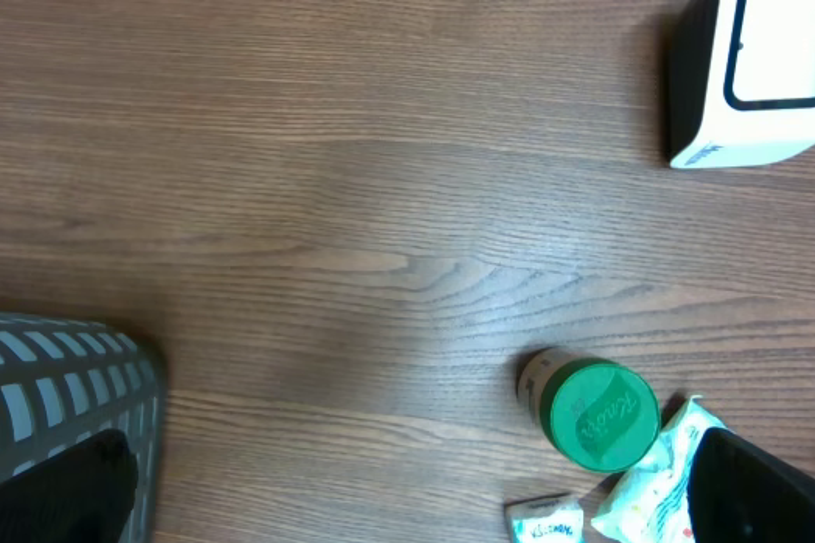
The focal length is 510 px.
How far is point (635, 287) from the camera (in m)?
0.381
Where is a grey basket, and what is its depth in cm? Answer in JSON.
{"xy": [8, 383], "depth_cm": 20.1}
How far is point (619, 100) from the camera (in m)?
0.384
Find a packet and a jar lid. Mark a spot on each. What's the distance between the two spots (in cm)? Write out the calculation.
Packet: at (546, 518), depth ≈ 35.3 cm
Jar lid: at (602, 420), depth ≈ 29.7 cm
Offset across the image ≈ 8.6 cm
Depth offset = 35.3 - 29.7 = 5.6 cm
Straight-line distance = √(offset across the image² + depth offset²) = √(8.6² + 5.6²) = 10.3 cm
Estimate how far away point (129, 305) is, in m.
0.395
